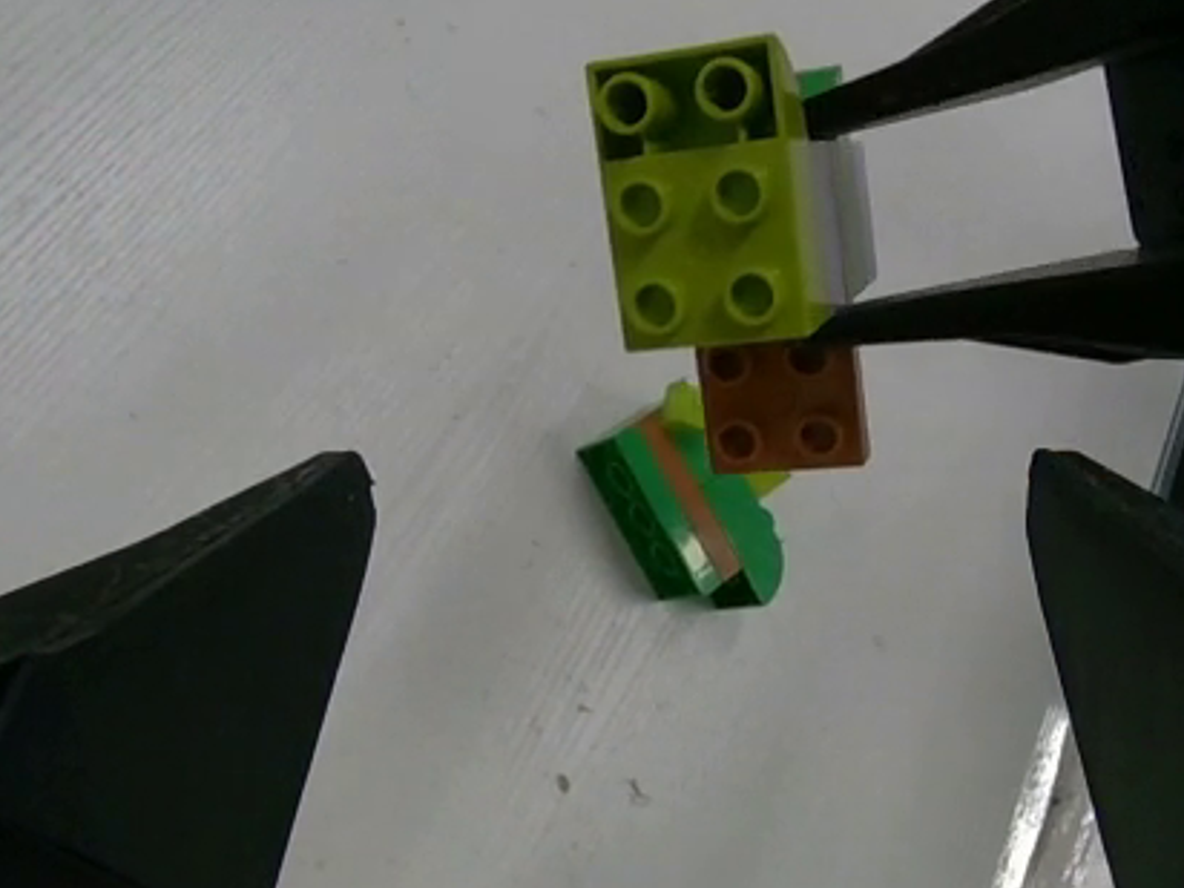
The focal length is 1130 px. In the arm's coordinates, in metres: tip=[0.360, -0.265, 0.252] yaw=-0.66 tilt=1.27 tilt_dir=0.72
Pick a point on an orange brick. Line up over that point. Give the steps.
Orange brick: pixel (780, 409)
Where the gripper would land: (314, 621)
Gap right in the picture: about 0.046 m
Gap up in the picture: about 0.027 m
Picture right, in the arm's axes = (cos(yaw), sin(yaw)) = (cos(-0.66), sin(-0.66)) = (0.790, -0.613)
Picture up, in the arm's axes = (-sin(yaw), cos(yaw)) = (0.613, 0.790)
Move = gap right * picture right + gap up * picture up = 0.046 * (0.790, -0.613) + 0.027 * (0.613, 0.790) = (0.053, -0.007) m
New position = tip + move = (0.360, -0.265) + (0.053, -0.007) = (0.413, -0.272) m
Length of the move = sqrt(0.053^2 + (-0.007)^2) = 0.053 m
Lined up before the move (within 0.02 m)? 0.053 >= 0.02, so no
